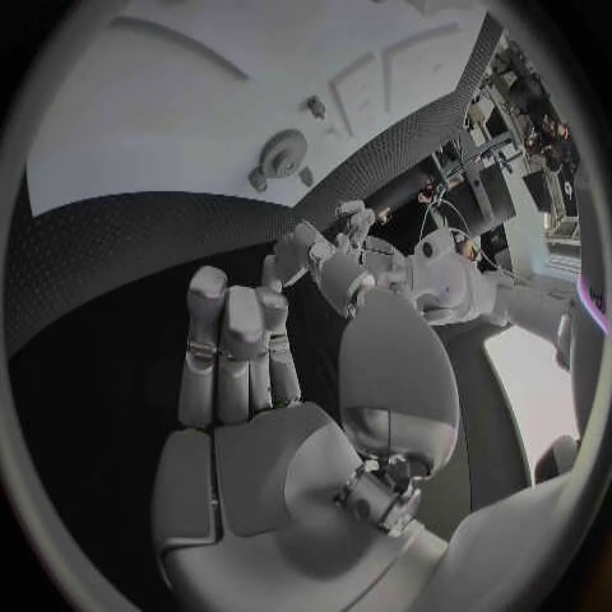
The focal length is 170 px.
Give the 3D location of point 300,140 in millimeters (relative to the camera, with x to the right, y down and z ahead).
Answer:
(-1, -150, 162)

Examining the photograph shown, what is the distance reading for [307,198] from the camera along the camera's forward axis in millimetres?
363

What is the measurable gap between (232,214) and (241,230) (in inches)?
2.55

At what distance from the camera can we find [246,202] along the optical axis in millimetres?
247

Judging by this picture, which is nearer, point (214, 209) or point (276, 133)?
point (276, 133)

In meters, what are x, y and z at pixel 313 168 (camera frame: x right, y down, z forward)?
(0.020, -0.184, 0.255)

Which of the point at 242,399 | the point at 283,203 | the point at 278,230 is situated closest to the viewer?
the point at 242,399

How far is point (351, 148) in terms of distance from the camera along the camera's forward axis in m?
0.24

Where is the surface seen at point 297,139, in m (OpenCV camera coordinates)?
(-0.004, -0.149, 0.158)

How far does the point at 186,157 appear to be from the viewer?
111 millimetres

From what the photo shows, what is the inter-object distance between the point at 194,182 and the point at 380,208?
1534 mm

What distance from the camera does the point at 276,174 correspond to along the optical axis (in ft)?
0.60

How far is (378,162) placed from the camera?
34.8 cm

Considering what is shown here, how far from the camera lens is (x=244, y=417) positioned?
0.08 m

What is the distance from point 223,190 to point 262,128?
3.21 inches

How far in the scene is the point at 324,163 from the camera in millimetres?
256

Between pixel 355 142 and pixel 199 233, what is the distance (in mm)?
281

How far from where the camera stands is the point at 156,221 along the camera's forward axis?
149 millimetres

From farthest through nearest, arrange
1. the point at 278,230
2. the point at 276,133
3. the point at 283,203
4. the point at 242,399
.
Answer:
the point at 278,230 → the point at 283,203 → the point at 276,133 → the point at 242,399

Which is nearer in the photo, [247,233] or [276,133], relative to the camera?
[276,133]

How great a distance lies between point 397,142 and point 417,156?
0.22 metres

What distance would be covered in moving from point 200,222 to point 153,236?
0.230ft

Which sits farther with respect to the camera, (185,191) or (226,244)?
(226,244)
